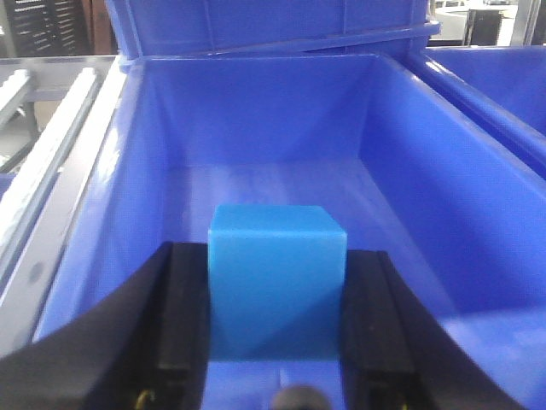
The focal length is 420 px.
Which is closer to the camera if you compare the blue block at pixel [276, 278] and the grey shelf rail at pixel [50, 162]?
The blue block.
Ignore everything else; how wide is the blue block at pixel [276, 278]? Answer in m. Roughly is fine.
0.03m.
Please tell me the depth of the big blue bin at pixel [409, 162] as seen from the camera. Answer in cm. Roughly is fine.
52cm.
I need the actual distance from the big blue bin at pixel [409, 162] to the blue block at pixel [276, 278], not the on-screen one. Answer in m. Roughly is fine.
0.46m.
